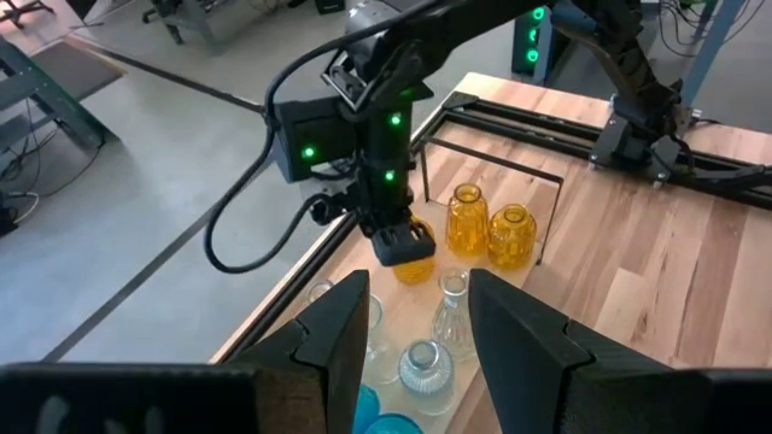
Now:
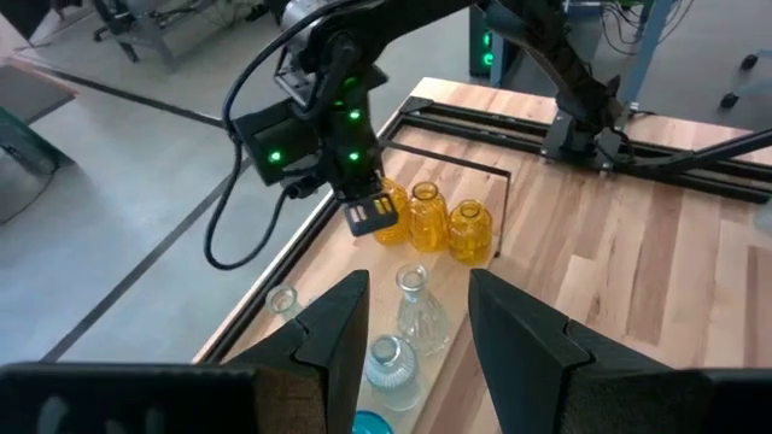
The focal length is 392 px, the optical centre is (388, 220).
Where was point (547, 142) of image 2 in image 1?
[597, 147]
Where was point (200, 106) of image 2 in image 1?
[239, 90]
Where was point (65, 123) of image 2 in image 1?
[113, 101]
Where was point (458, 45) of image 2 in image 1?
[505, 40]
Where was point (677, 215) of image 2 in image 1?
[739, 234]
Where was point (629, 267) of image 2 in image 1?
[681, 285]
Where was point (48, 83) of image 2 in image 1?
[99, 62]
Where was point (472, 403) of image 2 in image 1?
hidden
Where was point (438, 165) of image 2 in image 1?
[480, 164]
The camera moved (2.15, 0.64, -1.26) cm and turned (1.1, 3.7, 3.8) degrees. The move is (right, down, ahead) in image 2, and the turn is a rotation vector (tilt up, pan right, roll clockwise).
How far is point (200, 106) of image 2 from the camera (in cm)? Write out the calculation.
In image 1: (239, 90)
Lens distortion: small
Without the rotation = (239, 90) rotated by (-1.1, -3.7, -3.8) degrees = (202, 106)
Disparity in x = 202 - 200 = 2 px, too small to triangulate
Depth ≈ 274.4 cm
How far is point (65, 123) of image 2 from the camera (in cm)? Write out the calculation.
In image 1: (113, 101)
Lens distortion: small
Without the rotation = (113, 101) rotated by (-1.1, -3.7, -3.8) degrees = (67, 124)
Disparity in x = 67 - 65 = 2 px, too small to triangulate
Depth ≈ 285.3 cm
